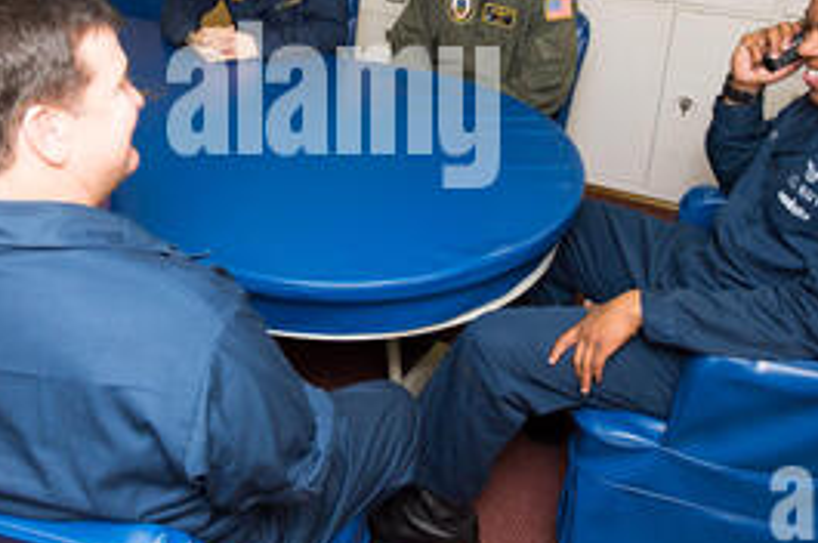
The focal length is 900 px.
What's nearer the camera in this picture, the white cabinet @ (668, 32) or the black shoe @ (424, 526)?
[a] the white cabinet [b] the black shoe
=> b
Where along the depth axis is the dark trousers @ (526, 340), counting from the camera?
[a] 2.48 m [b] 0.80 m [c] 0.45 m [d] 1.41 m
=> d
